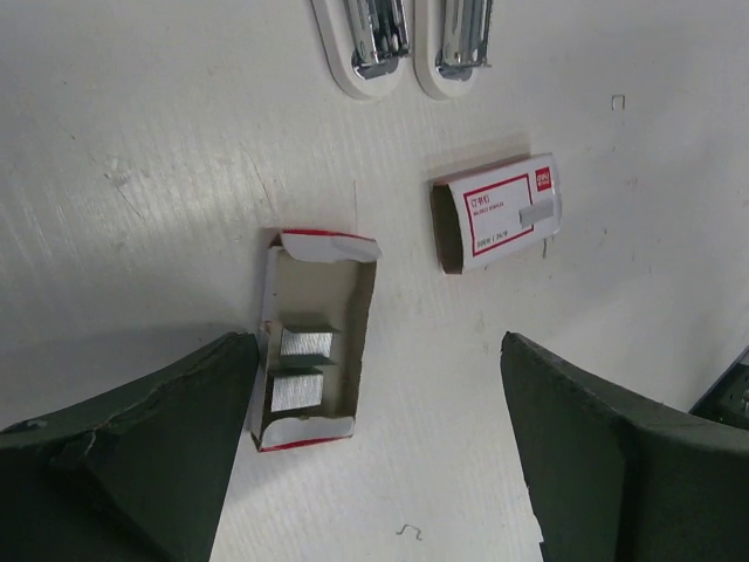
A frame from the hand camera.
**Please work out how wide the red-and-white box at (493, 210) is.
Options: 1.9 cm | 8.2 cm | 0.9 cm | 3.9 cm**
3.9 cm

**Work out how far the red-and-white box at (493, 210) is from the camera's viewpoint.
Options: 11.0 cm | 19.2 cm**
19.2 cm

